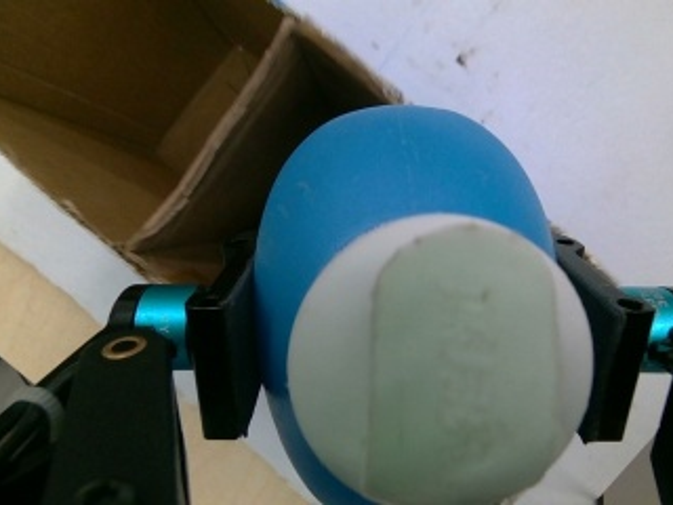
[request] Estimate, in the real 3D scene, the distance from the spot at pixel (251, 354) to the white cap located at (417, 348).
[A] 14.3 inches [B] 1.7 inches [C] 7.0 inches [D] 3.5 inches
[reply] B
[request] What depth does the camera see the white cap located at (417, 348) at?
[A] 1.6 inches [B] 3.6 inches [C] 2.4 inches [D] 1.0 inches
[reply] C
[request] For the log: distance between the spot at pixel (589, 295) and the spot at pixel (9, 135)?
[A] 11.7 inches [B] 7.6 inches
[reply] B
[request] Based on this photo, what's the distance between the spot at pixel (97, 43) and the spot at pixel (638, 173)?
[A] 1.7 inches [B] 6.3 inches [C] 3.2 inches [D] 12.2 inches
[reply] D
